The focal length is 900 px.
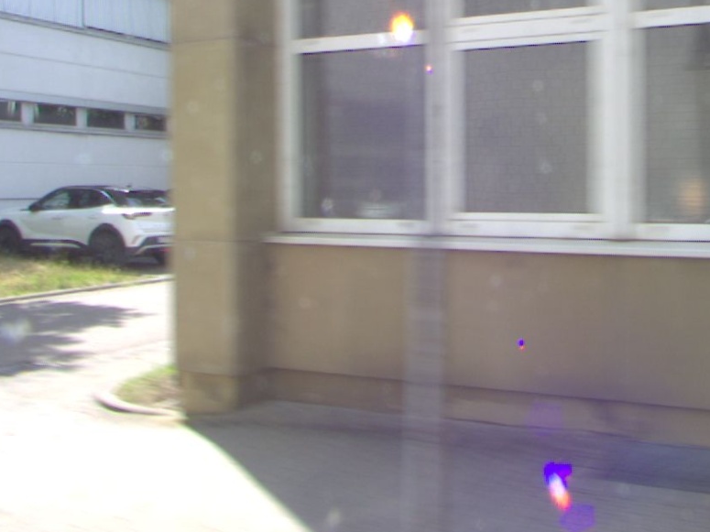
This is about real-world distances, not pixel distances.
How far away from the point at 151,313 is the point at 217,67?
6070mm

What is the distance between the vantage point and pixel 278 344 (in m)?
6.11

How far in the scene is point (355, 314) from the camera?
578 centimetres

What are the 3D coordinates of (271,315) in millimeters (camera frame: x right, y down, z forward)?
(-535, 305, 6089)

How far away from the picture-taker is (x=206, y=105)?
5.86m

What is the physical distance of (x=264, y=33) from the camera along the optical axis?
5.87 meters

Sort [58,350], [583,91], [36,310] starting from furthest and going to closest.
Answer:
[36,310]
[583,91]
[58,350]

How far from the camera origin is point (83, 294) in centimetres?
1350

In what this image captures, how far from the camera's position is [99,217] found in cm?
1729

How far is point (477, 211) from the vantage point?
5456 mm

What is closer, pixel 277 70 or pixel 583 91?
pixel 277 70

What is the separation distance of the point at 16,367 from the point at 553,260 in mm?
5371

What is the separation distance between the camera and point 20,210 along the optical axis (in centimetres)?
1835

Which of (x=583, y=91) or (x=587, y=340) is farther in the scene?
(x=583, y=91)

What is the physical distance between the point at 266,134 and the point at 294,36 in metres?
0.71

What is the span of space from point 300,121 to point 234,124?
54 cm

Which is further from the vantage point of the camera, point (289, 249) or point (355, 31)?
point (355, 31)

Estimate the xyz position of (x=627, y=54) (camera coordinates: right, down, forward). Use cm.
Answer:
(153, -114, 487)

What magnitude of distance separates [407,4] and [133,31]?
16.5m

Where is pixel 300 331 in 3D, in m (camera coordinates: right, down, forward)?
(-0.34, 0.41, 6.03)

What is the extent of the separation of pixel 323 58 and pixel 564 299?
8.16 ft

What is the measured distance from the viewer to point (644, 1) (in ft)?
16.0

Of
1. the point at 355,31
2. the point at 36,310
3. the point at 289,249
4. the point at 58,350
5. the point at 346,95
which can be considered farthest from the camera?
the point at 36,310
